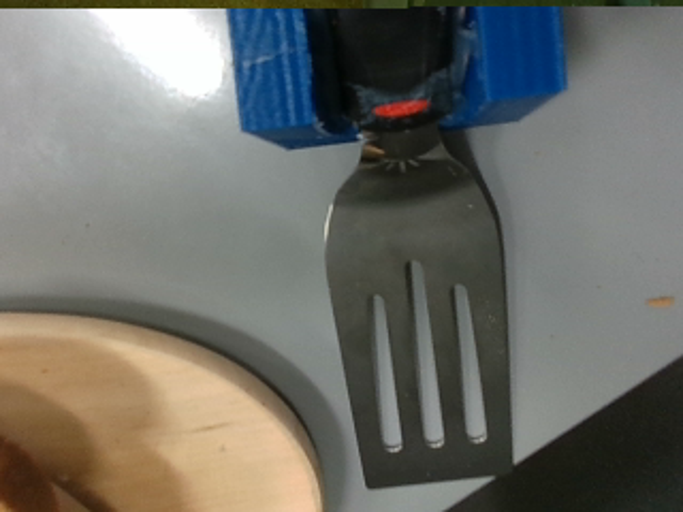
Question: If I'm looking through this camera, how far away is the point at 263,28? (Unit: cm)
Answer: 9.9

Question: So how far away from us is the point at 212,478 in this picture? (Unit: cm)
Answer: 16.6

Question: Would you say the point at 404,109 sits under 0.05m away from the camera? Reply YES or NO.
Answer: NO.

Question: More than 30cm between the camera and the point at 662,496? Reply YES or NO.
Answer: NO.

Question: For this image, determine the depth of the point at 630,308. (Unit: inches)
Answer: 6.5

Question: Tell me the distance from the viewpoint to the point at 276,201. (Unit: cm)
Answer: 15.7

